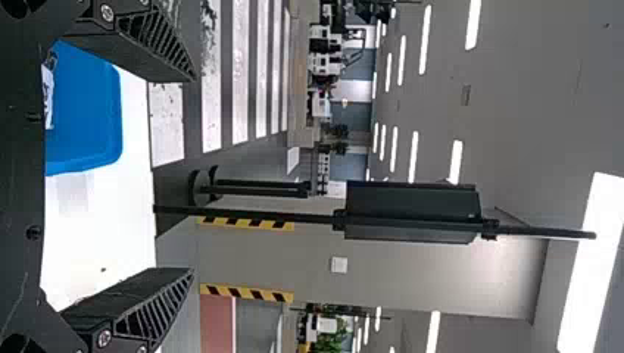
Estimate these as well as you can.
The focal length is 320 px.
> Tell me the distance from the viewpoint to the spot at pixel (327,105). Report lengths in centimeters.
816.2 cm
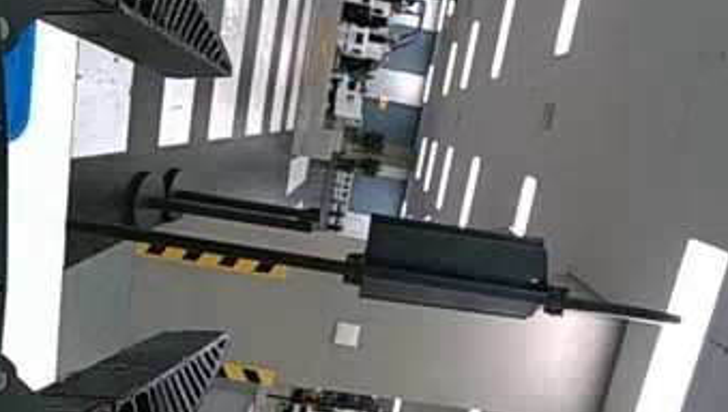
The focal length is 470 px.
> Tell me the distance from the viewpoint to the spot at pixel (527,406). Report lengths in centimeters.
248.6 cm
